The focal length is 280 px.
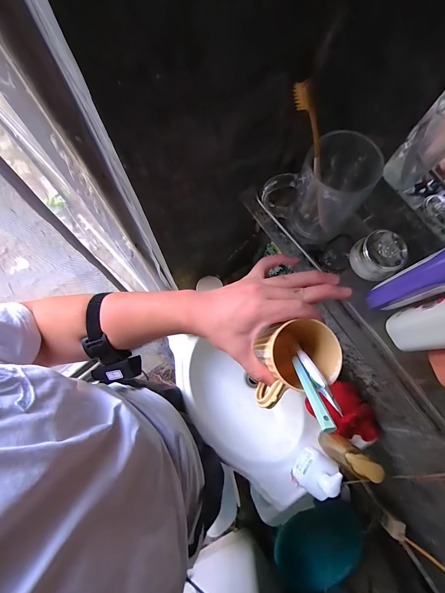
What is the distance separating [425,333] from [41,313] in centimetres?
46.2

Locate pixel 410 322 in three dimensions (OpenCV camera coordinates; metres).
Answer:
(0.207, 0.028, 0.305)

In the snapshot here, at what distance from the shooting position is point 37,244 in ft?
6.057

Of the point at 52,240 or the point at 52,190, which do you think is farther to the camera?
the point at 52,240

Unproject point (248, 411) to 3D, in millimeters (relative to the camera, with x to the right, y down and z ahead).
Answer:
(77, 347, 834)

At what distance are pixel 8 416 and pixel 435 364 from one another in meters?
0.450

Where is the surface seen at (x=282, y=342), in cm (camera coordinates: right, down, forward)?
(9.0, 6.9, 41.4)

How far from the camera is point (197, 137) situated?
353mm

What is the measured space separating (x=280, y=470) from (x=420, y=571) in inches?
38.78

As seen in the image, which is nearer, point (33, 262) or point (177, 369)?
point (177, 369)

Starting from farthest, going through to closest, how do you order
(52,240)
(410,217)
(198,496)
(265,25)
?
1. (52,240)
2. (198,496)
3. (410,217)
4. (265,25)

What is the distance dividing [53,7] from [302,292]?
12.32 inches

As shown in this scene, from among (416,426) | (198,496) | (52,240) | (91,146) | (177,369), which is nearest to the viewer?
(91,146)

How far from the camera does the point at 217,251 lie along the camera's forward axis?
60.2 cm

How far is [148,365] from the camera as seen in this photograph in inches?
60.38

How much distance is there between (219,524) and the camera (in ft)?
3.357

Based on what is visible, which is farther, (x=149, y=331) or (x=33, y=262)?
(x=33, y=262)

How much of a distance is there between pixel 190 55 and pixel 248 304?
0.802 ft

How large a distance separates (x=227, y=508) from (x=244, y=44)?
1344 millimetres

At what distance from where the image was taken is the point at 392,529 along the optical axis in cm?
91.3

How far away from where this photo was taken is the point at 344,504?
51.21 inches

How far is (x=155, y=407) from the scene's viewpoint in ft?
1.714

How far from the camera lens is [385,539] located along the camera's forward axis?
1252mm
